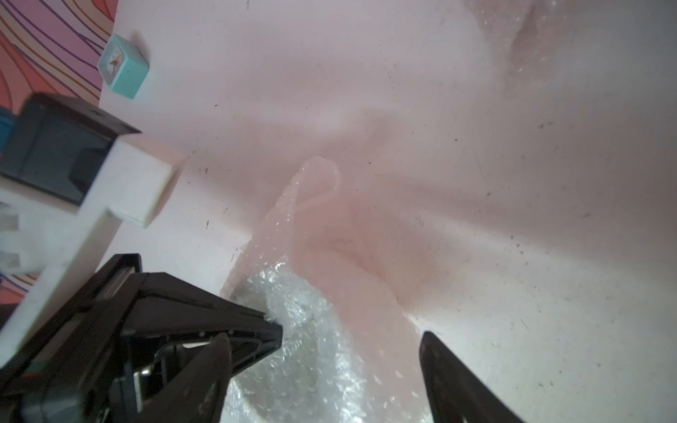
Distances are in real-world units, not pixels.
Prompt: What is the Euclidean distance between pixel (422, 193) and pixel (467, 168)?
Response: 3.8 cm

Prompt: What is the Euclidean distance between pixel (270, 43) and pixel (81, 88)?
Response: 43.1 cm

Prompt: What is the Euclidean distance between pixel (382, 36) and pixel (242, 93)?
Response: 16.8 cm

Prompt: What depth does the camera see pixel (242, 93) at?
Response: 28.5 cm

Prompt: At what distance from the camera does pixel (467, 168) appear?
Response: 18.9 cm

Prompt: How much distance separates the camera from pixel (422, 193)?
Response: 20.1 cm

